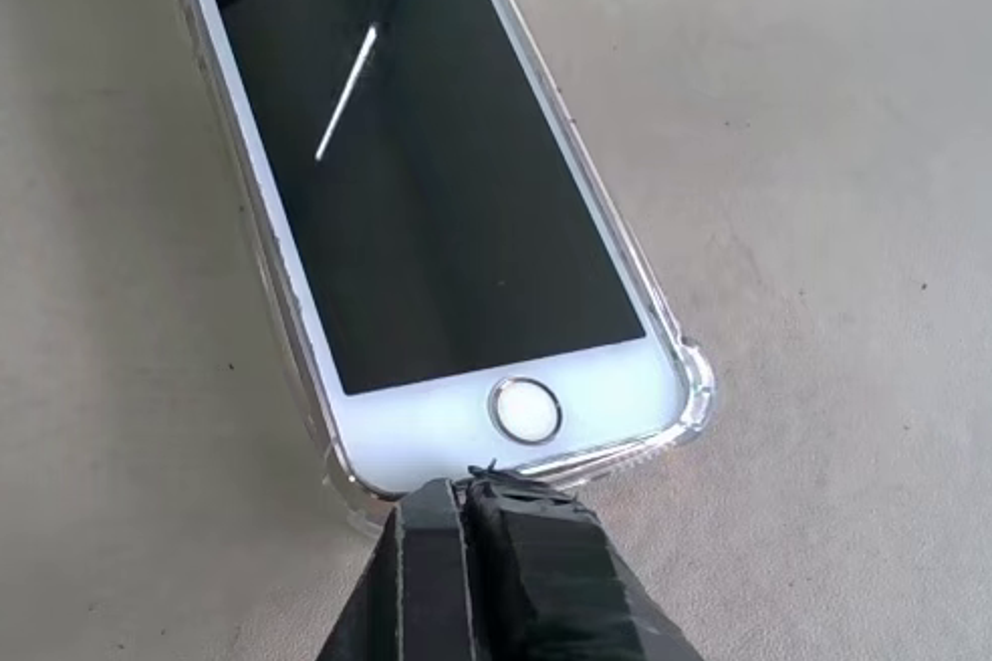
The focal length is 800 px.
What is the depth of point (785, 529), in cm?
12.8
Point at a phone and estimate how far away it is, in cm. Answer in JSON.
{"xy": [541, 359], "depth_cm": 11.6}
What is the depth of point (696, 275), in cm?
14.3
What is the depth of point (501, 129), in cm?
13.1
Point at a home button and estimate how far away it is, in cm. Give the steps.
Pixel: (523, 406)
Edges: (499, 383), (551, 436)
Size in pixels = √((551 - 499)² + (436 - 383)²) = 74 px
Actual size ≈ 1.1 cm
Distance = focal length · actual size / size in pixels = 800 · 1.1 / 74 = 11.9 cm
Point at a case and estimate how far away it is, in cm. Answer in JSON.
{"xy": [571, 470], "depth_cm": 11.3}
